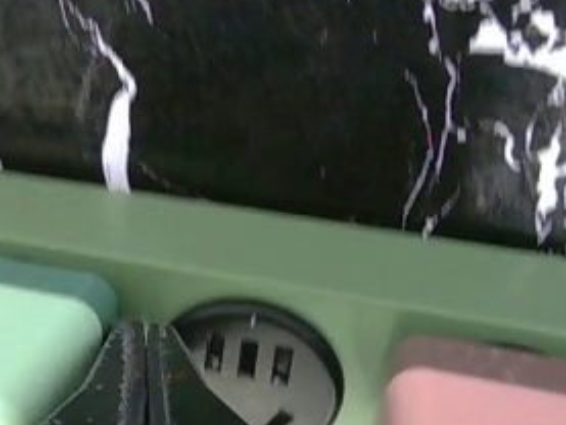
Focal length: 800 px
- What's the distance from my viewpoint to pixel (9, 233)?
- 5.8 inches
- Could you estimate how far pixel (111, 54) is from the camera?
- 6.8 inches
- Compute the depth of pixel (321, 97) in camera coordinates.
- 6.7 inches
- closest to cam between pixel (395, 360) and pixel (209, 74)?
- Pixel (395, 360)
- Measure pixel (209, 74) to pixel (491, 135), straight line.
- 2.3 inches
